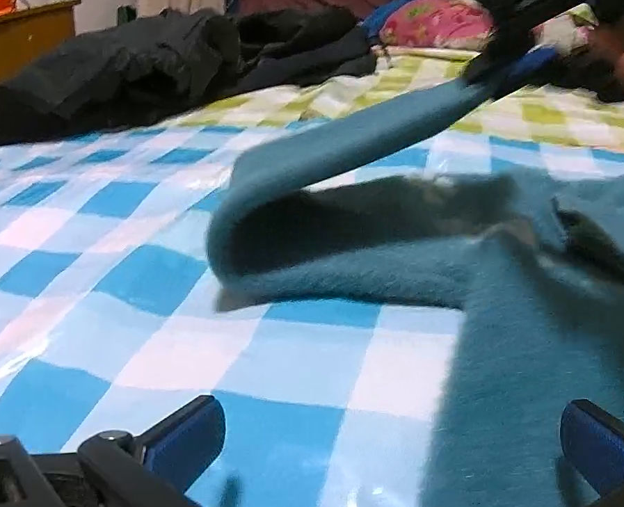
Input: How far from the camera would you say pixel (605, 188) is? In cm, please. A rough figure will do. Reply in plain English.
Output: It's roughly 35 cm from the lens.
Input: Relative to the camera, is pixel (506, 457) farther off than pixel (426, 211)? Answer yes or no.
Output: no
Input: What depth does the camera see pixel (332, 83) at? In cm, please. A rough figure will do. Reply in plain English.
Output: It's about 74 cm away.
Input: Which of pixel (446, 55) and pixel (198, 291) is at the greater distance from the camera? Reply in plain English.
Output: Pixel (446, 55) is farther.
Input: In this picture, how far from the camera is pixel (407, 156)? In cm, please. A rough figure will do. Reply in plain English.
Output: Around 45 cm.
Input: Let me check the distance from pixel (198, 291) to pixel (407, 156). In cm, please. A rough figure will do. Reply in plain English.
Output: Straight line: 25 cm.
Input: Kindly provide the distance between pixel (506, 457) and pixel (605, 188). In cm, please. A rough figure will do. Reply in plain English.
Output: Just about 28 cm.
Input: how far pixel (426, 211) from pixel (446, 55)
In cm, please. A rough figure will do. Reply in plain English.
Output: roughly 89 cm
